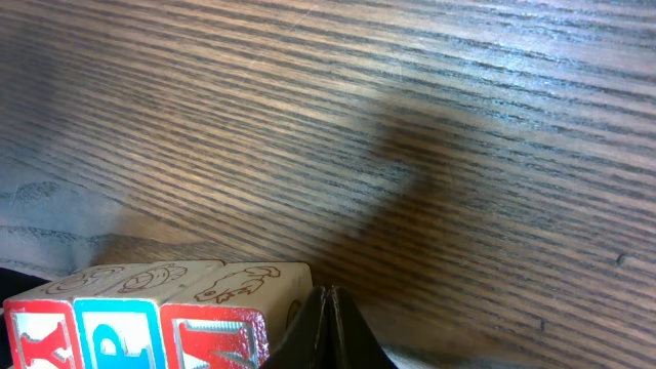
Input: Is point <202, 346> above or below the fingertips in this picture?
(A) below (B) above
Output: (A)
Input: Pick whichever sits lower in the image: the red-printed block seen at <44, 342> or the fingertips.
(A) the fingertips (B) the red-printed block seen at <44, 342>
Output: (B)
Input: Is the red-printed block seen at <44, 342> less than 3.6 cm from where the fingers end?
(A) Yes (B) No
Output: (B)
